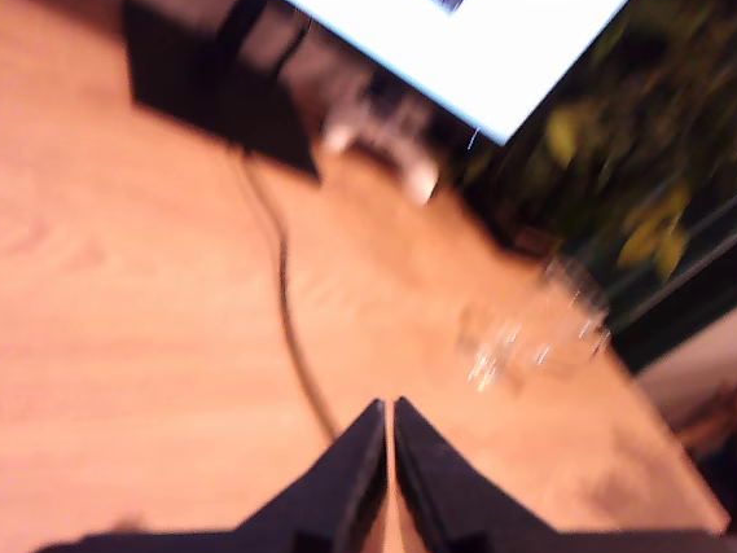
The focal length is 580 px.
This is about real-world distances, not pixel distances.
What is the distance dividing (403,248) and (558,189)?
0.300 m

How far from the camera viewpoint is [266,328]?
14.76 inches

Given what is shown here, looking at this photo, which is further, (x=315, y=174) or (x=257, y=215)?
(x=315, y=174)

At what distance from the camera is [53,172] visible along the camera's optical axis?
34.3 centimetres

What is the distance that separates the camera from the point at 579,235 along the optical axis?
847 mm

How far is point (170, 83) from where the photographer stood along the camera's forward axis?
19.26 inches

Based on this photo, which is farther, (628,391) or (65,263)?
(628,391)

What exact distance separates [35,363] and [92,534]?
8.0 cm

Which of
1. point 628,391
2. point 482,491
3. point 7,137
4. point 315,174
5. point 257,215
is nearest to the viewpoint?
point 482,491

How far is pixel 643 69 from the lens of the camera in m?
0.668

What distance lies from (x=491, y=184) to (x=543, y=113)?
125 millimetres

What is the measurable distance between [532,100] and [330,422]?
16.47 inches

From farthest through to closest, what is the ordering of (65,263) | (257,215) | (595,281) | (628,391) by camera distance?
1. (595,281)
2. (628,391)
3. (257,215)
4. (65,263)

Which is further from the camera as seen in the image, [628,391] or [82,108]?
[628,391]

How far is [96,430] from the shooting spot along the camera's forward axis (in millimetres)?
258

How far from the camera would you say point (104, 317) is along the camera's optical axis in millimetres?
300

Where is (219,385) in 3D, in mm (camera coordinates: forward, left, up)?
(320, 81, -60)

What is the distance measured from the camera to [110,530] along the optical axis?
0.770ft

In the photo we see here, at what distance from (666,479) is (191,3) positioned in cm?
70.3

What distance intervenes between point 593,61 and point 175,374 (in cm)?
57.9

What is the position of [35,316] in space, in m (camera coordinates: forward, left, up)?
(0.275, 0.155, -0.019)

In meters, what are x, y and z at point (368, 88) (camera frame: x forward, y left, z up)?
(0.675, 0.000, 0.214)

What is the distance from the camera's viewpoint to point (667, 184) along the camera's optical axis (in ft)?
2.572
